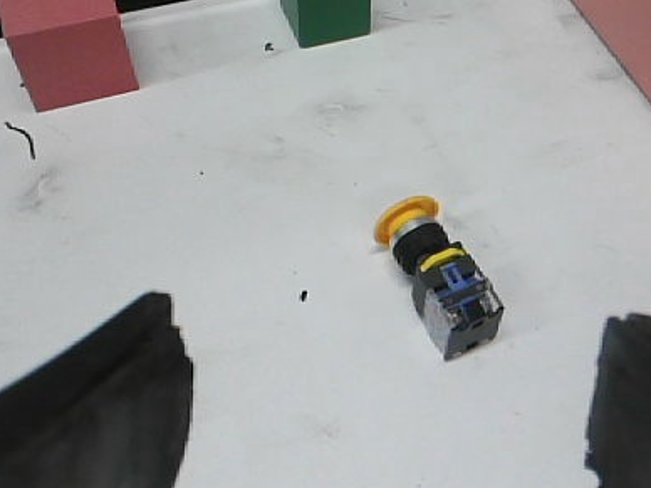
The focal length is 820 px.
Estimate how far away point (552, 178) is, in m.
0.47
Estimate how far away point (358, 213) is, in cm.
44.9
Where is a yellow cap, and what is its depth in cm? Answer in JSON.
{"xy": [413, 208], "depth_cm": 41.5}
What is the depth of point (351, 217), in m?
0.45
